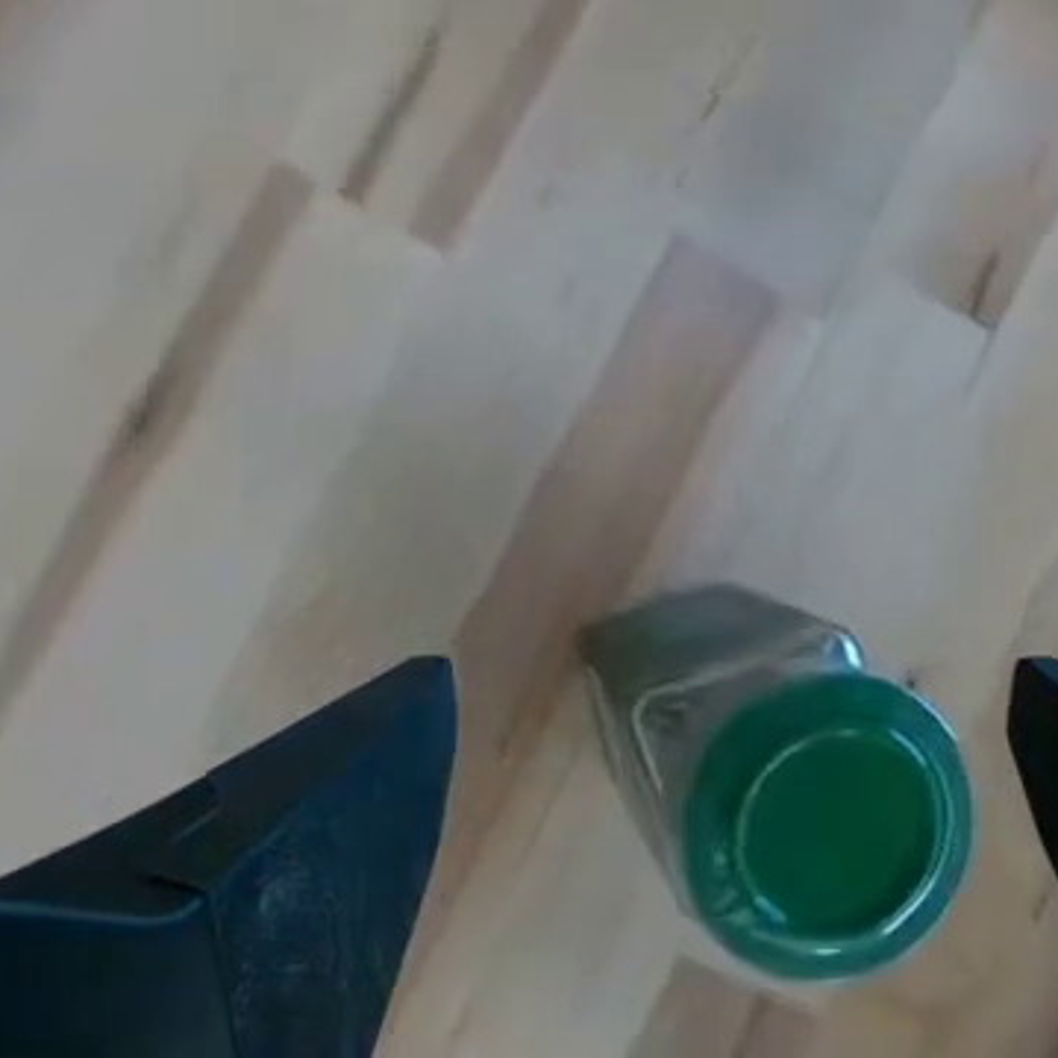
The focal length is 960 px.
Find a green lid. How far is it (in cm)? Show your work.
Location: (827, 824)
Edge pixels: (828, 674), (828, 977)
Span in the image = 977 - 674 = 303 px
Real span: about 4.2 cm
Distance = focal length * real span / span in the image = 960 * 4.2 / 303 = 13.3 cm
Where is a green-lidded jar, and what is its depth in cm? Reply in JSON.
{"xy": [789, 768], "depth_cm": 13.1}
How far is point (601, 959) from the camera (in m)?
0.24
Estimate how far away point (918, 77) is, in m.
0.24
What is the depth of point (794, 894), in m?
0.13
